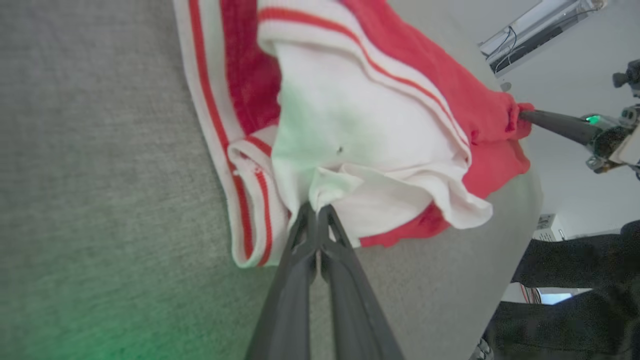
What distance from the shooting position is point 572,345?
703mm

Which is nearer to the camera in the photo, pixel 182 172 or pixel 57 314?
pixel 57 314

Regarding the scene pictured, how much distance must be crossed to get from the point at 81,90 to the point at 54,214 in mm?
49

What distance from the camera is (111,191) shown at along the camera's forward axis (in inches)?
3.40

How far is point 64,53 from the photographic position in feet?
0.308

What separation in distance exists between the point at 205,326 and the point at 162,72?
110 mm

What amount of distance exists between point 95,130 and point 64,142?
10mm

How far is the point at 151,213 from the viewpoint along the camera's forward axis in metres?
0.091

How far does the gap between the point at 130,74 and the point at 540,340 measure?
3.999ft

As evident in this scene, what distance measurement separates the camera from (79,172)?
0.083m

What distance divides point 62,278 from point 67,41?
9.4 cm

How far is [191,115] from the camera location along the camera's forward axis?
0.112 m

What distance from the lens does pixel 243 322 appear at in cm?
9.6

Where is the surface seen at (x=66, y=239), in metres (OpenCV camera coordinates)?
(-0.082, 0.022, 0.076)

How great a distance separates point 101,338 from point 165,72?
10.7 cm

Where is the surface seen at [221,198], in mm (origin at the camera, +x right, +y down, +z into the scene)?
(-42, 12, 106)

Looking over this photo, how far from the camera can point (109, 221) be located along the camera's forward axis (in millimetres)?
83

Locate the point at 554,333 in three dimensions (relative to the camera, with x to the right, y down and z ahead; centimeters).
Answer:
(76.1, 52.8, 74.7)

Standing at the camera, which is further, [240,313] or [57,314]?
[240,313]

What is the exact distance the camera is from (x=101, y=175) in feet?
0.283
